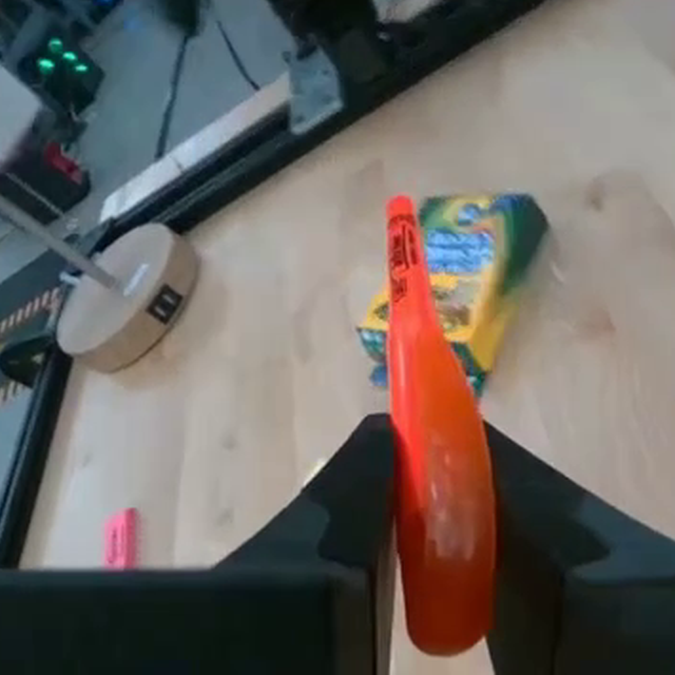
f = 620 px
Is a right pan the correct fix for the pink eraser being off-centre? No.
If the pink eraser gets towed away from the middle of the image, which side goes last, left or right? Right.
